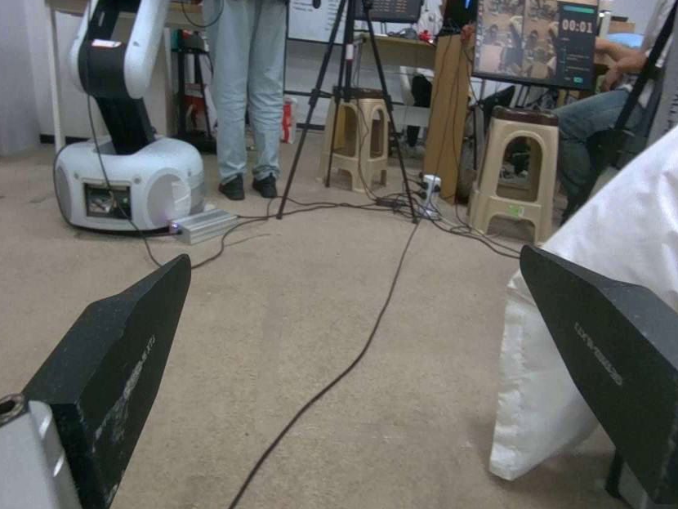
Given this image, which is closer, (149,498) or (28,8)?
(149,498)

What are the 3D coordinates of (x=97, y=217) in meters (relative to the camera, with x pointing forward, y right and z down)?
(1.404, -0.885, -0.101)

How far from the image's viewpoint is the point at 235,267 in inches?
52.56

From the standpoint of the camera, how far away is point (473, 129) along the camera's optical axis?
2357 mm

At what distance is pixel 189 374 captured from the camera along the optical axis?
0.872 meters

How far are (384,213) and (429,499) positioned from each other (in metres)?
1.421

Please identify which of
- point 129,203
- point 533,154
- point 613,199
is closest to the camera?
point 613,199

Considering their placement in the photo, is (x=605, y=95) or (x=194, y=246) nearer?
(x=194, y=246)

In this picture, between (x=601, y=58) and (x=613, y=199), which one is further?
(x=601, y=58)

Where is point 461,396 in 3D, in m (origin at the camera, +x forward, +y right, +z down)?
(0.916, 0.281, 0.245)

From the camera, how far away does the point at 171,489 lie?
0.637m

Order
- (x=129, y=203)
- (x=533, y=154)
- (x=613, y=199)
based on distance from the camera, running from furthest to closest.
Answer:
(x=533, y=154), (x=129, y=203), (x=613, y=199)

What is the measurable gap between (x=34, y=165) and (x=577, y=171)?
9.724 feet

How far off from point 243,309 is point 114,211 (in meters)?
0.665

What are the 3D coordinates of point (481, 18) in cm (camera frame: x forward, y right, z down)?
(191.6, 68.3, -85.2)

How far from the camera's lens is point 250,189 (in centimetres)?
211.3

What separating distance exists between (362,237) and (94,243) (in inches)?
40.48

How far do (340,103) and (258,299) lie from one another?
4.723 ft

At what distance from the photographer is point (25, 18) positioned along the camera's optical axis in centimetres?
237.2

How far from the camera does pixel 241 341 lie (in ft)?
3.271

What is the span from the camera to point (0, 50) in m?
2.160

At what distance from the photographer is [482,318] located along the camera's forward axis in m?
1.229

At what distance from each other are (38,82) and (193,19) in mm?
1172
